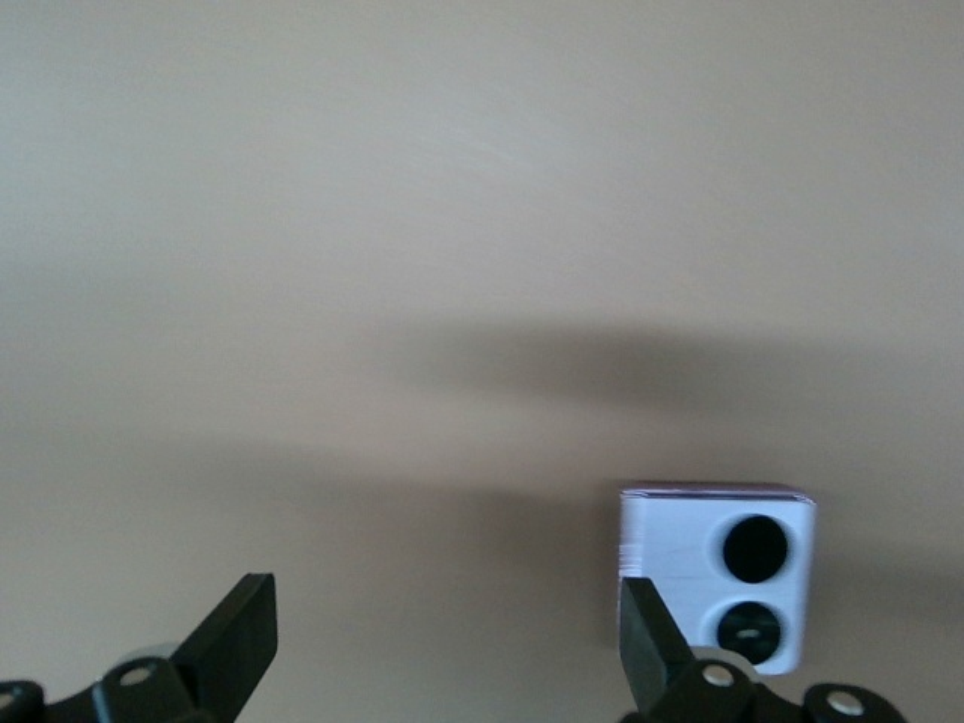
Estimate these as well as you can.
(1) You're trying to reach the squarish lilac-white phone located at (720, 580). Move left or right?
[1] left [2] right
Solution: 2
